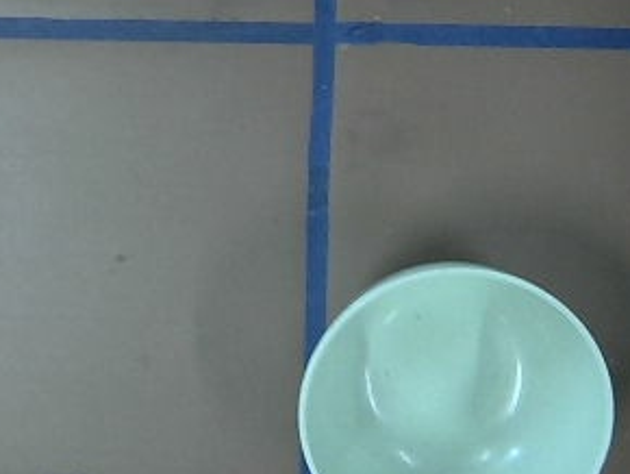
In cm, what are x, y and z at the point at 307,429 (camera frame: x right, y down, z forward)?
(-0.3, 8.3, 45.0)

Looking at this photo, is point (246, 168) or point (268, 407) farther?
point (268, 407)

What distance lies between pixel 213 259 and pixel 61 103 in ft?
0.337

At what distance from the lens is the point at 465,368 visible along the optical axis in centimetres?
49.5

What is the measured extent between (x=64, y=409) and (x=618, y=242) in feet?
0.925

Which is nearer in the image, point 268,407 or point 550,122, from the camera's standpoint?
point 550,122

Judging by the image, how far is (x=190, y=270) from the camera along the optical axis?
48.8 centimetres

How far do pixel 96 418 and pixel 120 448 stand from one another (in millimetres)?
20

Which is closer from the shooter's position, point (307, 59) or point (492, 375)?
point (307, 59)

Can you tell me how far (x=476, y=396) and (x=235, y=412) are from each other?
0.118 meters

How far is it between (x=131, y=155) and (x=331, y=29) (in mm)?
111

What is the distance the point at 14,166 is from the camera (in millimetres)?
474

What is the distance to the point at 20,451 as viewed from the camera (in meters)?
0.517

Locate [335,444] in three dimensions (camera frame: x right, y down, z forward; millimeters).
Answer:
(9, 93, 469)

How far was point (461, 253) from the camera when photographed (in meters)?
0.483

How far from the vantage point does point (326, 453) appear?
464mm

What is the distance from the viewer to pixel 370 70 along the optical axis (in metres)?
0.458

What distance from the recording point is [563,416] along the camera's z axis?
18.49 inches

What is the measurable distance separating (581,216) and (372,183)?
10.0 cm

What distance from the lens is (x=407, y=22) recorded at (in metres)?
0.451

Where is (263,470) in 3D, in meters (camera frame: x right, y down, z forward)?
(-0.025, 0.116, 0.517)
